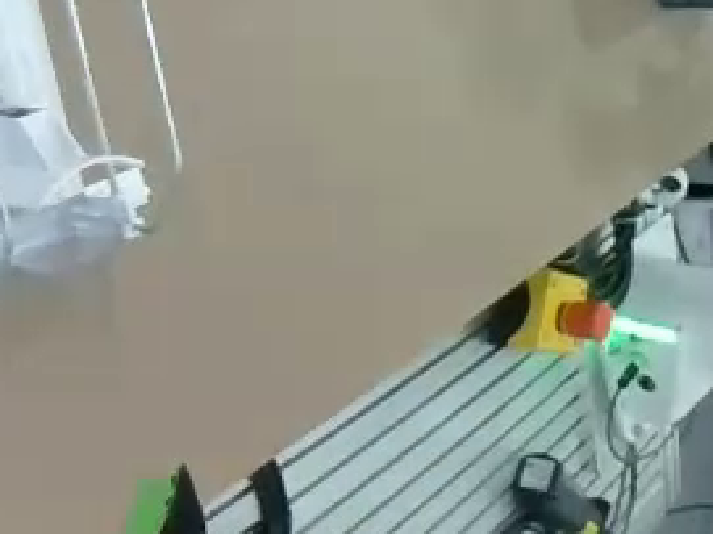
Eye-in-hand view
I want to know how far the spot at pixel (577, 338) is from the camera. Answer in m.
0.861
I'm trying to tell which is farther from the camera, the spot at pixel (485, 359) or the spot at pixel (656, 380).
spot at pixel (656, 380)
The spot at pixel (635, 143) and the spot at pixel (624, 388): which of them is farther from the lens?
spot at pixel (624, 388)
